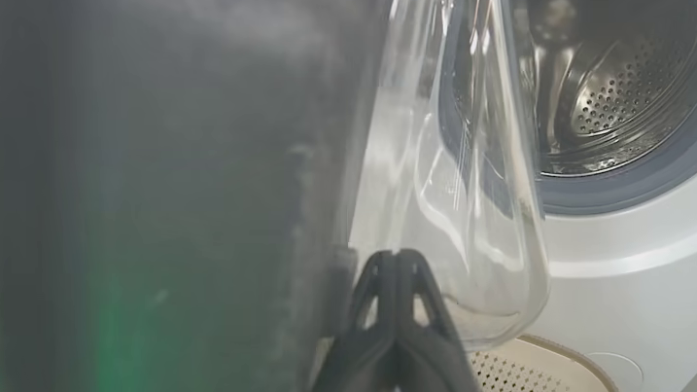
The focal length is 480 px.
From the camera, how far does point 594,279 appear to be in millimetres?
548

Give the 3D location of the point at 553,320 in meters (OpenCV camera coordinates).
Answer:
(0.268, 0.164, 0.592)

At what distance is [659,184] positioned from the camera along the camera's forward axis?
0.491m

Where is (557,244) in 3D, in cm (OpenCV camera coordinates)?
(25.8, 6.1, 56.2)

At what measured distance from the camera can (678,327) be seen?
0.545 meters

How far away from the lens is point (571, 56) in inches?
18.96

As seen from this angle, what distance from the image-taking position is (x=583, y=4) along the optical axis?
450 millimetres

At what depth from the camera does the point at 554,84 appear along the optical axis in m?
0.503

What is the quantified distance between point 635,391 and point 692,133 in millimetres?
377

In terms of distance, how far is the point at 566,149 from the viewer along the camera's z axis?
52.4cm

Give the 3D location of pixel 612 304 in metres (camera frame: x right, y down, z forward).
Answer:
(0.331, 0.138, 0.558)

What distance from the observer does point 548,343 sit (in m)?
0.590

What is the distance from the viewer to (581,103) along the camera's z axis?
0.499m

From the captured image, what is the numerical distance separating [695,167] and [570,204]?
137 millimetres
